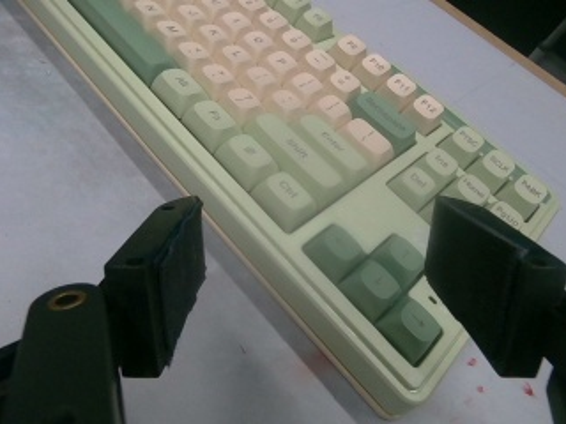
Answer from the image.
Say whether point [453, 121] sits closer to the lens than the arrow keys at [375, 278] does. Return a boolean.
false
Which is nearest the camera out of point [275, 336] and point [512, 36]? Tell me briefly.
Point [275, 336] is in front.
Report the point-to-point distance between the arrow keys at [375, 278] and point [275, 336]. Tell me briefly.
Just about 4.4 centimeters.
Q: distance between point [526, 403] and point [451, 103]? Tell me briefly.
About 21.4 centimeters, straight-line.
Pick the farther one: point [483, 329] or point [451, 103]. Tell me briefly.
point [451, 103]
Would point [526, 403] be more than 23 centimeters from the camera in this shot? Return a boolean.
false
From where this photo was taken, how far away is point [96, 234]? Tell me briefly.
It's roughly 14.8 centimeters from the lens.
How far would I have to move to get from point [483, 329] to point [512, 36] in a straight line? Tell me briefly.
Best guess: 172.4 centimeters.
